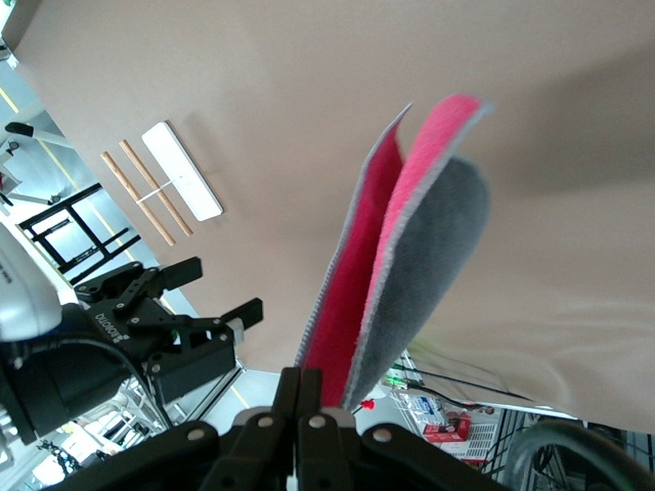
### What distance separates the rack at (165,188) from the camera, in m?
1.042 meters

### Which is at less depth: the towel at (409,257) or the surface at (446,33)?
the towel at (409,257)

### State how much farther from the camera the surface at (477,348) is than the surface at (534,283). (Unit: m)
0.155 meters

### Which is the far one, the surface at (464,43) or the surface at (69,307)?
the surface at (464,43)

